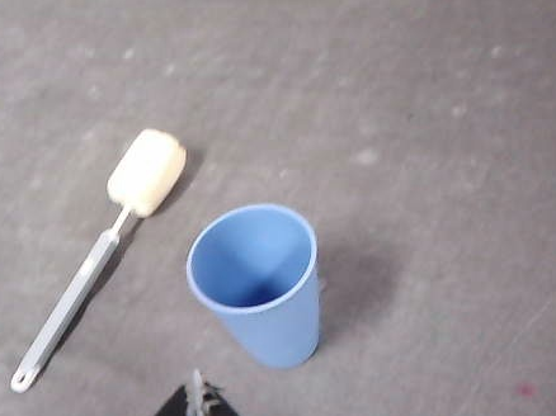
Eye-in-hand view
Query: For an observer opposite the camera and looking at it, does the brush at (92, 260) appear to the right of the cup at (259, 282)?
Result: yes
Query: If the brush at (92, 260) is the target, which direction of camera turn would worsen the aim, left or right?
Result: right
